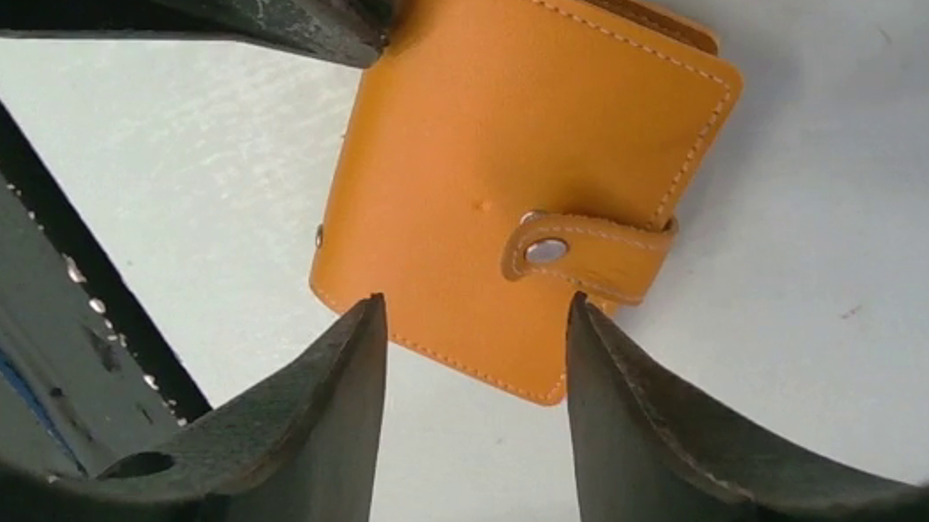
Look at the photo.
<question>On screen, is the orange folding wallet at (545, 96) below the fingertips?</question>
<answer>no</answer>
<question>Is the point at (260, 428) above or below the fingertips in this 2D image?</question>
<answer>below</answer>
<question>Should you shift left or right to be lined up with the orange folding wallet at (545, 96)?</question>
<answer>right</answer>
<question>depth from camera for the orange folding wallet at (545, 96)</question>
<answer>15.7 cm</answer>
